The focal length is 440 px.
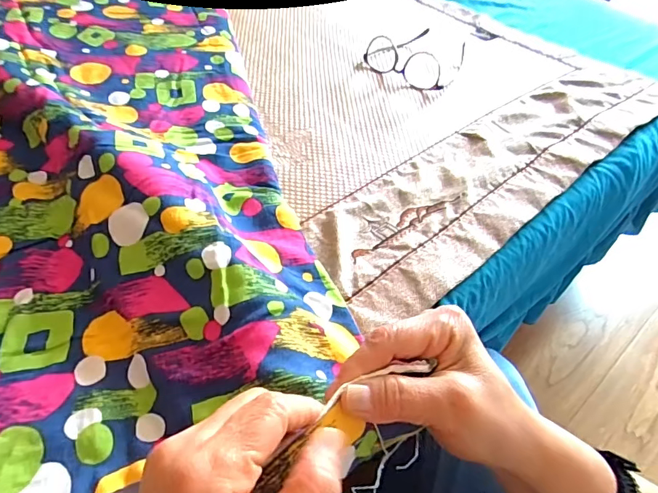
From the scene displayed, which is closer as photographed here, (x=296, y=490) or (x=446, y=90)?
(x=296, y=490)

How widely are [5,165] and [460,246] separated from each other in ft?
1.458

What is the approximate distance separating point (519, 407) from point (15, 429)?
28.8 cm

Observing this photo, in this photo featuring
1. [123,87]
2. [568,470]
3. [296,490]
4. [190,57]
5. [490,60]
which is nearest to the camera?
[296,490]

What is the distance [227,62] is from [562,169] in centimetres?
43.9

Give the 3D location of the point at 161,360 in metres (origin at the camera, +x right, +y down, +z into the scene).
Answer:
(-0.110, 0.074, 0.290)

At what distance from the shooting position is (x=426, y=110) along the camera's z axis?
1.983 ft

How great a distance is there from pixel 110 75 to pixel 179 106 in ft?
0.365

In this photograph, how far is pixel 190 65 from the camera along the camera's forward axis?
57.7cm

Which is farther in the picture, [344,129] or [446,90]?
[446,90]

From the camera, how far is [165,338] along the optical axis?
0.298 meters

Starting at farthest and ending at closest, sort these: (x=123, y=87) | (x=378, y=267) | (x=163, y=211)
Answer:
1. (x=123, y=87)
2. (x=378, y=267)
3. (x=163, y=211)

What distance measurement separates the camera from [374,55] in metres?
0.657

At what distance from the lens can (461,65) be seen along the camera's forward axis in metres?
0.690

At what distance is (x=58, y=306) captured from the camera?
0.332m

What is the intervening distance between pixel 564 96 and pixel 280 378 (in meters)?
0.588

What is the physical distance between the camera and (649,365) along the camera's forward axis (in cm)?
102.0

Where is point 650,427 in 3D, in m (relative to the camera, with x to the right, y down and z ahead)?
(0.662, 0.373, 0.913)

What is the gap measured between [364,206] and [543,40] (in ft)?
1.914

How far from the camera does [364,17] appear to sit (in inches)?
31.22

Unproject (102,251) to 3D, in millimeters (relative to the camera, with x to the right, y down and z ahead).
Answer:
(-177, 4, 346)

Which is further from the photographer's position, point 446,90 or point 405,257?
point 446,90

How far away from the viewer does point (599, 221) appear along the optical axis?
54.2cm
